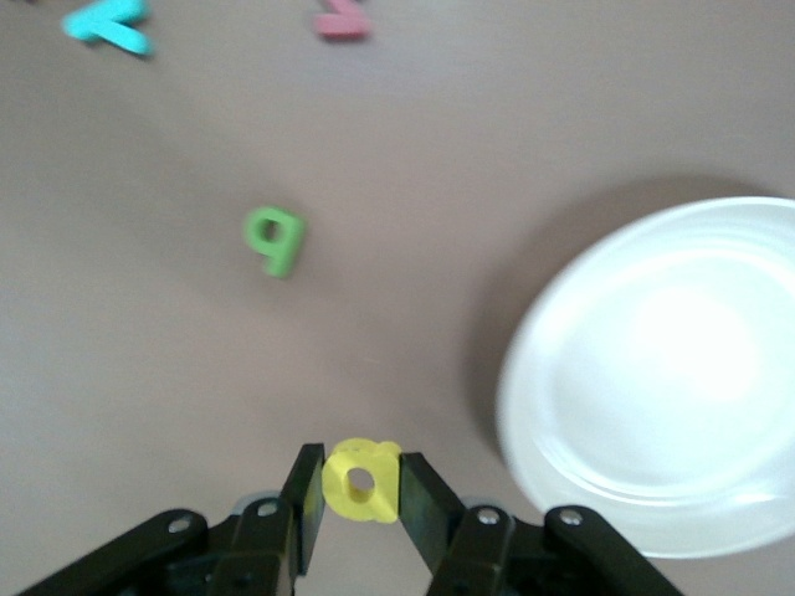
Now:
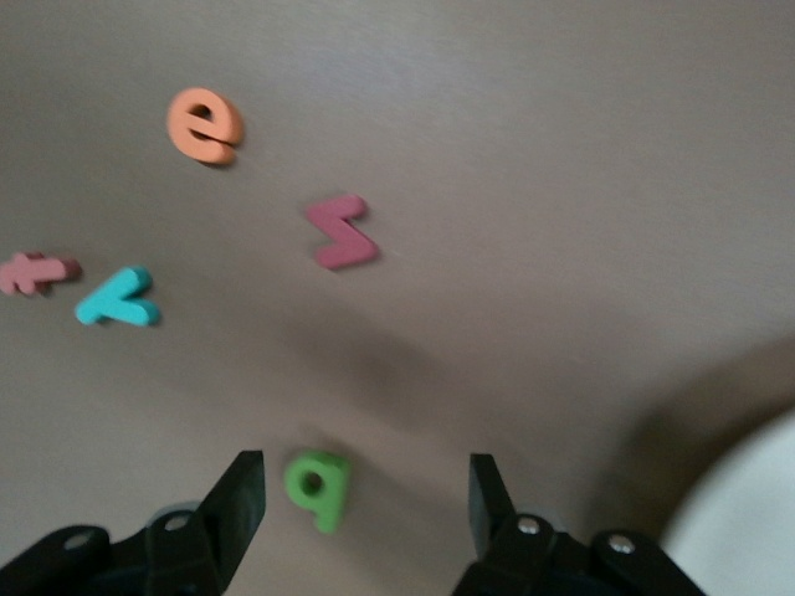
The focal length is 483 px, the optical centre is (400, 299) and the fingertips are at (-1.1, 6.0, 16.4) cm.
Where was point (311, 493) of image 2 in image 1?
[267, 240]
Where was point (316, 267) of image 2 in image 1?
[310, 42]
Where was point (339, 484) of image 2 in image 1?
[292, 233]
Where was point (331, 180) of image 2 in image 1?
out of view
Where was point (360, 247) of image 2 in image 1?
[358, 21]
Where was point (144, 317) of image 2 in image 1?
[139, 46]
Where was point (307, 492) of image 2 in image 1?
[262, 237]
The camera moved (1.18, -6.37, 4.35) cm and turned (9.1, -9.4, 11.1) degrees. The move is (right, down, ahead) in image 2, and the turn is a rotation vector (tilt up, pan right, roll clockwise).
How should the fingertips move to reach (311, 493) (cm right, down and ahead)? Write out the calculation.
In image 1: (267, 240)
Lens distortion: small
With the camera's turn undone = (267, 240) rotated by (-9.1, 9.4, -11.1) degrees = (348, 336)
Shift in y = 336 - 493 = -157 px
Pixels from centre = 336 - 299 = 37 px
Depth = (focal length * move down - pixels from centre * move ahead) / shift = (483 * (-6.37) - 37 * 4.35) / (-157) = (-3076.71 - 160.95) / (-157) = -3237.66 / (-157) = 20.6 cm
Right of the camera = (x - centre x) * depth / focal length = (311 - 400) * 20.6 / 483 = -3.8 cm
Down from the camera = (y - centre y) * depth / focal length = (493 - 299) * 20.6 / 483 = 8.3 cm
Offset = (right, down, depth) - fingertips = (-3.8, 8.3, 20.6) - (-1.1, 6.0, 16.4) = (-2.7, 2.3, 4.2) cm
If I closed now, would that point be between the fingertips? no
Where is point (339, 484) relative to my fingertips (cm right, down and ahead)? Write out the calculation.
In image 1: (292, 233)
Lens distortion: small
With the camera's turn undone = (292, 233) rotated by (-9.1, 9.4, -11.1) degrees = (370, 324)
Shift in y = 324 - 484 = -160 px
Pixels from centre = 324 - 299 = 25 px
Depth = (focal length * move down - pixels from centre * move ahead) / shift = (483 * (-6.37) - 25 * 4.35) / (-160) = (-3076.71 - 108.75) / (-160) = -3185.46 / (-160) = 19.9 cm
Right of the camera = (x - centre x) * depth / focal length = (339 - 400) * 19.9 / 483 = -2.5 cm
Down from the camera = (y - centre y) * depth / focal length = (484 - 299) * 19.9 / 483 = 7.6 cm
Offset = (right, down, depth) - fingertips = (-2.5, 7.6, 19.9) - (-1.1, 6.0, 16.4) = (-1.4, 1.6, 3.5) cm
If I closed now, would that point be between the fingertips? no
